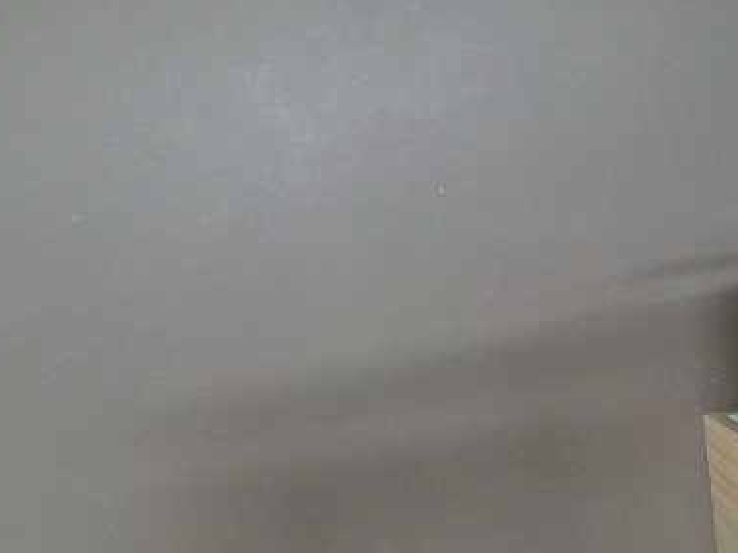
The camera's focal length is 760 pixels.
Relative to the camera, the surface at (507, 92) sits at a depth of 0.554 m.
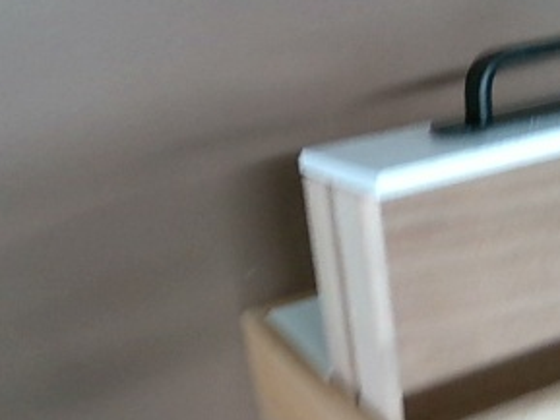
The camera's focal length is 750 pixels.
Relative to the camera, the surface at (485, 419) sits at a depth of 0.350 m.
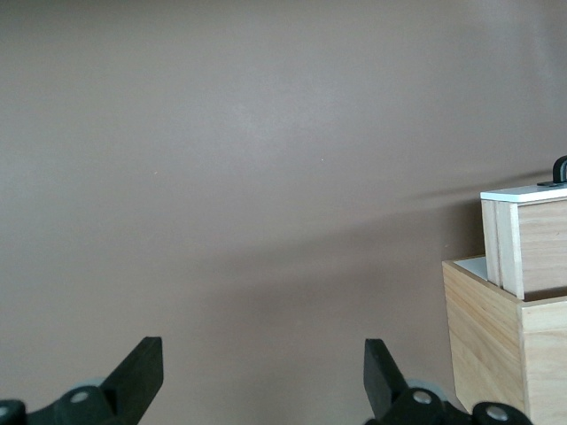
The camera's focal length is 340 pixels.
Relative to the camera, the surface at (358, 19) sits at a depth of 0.524 m.
